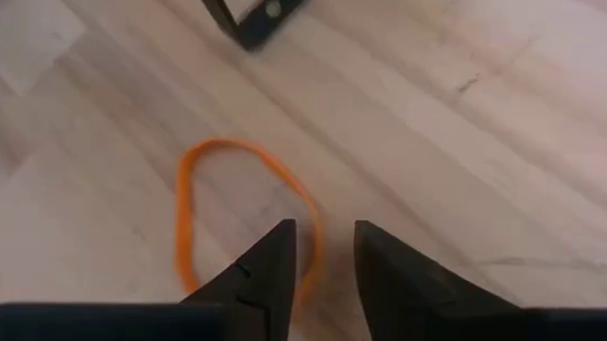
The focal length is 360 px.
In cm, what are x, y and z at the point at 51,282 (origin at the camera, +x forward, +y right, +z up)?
(12.7, -9.2, -4.1)

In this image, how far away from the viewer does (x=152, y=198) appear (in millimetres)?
128

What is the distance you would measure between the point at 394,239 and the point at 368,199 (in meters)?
0.028

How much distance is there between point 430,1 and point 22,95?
17.0 centimetres

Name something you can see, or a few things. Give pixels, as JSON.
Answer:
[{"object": "orange rubber band", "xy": [237, 210]}]

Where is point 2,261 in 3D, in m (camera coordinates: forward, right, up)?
(0.131, -0.115, -0.035)

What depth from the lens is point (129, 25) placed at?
0.486 ft

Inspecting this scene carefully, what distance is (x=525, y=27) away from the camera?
0.400ft

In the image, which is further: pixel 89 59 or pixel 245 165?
pixel 89 59

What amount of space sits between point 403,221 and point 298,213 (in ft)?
0.112

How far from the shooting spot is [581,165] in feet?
0.359

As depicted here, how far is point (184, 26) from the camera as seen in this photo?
14.4 cm

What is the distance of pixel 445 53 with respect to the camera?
0.408 feet

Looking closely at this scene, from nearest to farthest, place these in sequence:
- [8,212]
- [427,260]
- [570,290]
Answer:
1. [427,260]
2. [570,290]
3. [8,212]

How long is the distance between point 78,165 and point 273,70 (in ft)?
0.279

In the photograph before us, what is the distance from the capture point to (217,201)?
124 mm

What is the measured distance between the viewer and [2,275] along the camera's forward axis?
0.130 meters

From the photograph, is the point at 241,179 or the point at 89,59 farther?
the point at 89,59
